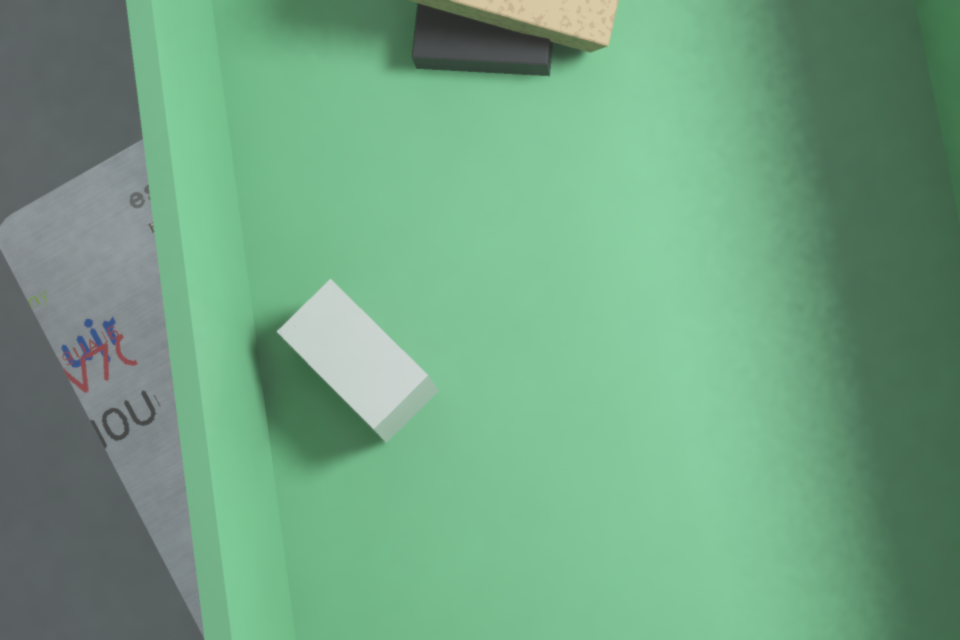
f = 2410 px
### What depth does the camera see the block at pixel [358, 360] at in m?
1.23

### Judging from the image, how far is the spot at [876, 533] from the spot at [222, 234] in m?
0.37

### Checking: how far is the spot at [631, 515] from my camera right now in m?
1.24

